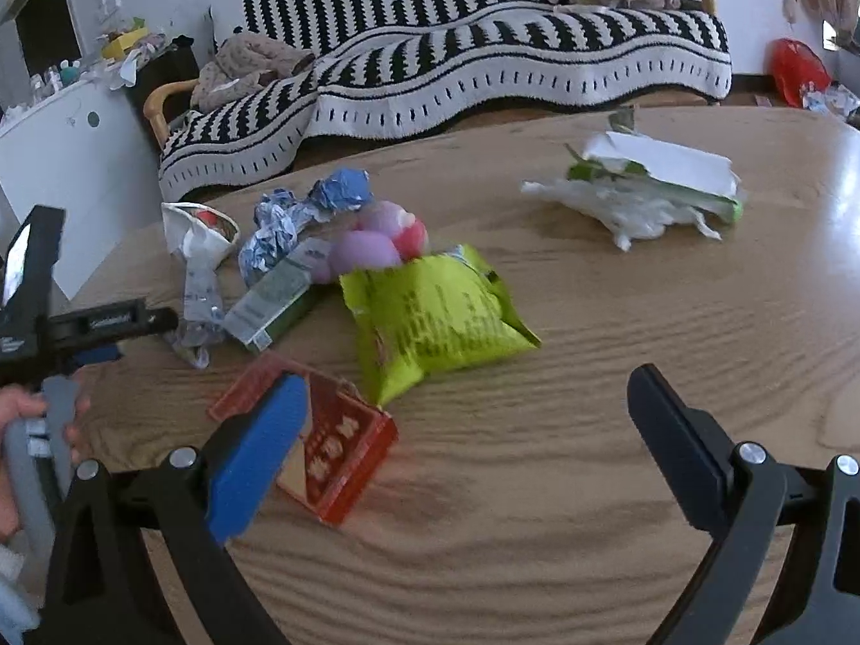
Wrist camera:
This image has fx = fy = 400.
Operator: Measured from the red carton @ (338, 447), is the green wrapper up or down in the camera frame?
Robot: up
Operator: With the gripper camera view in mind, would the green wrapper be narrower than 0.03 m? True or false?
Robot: false
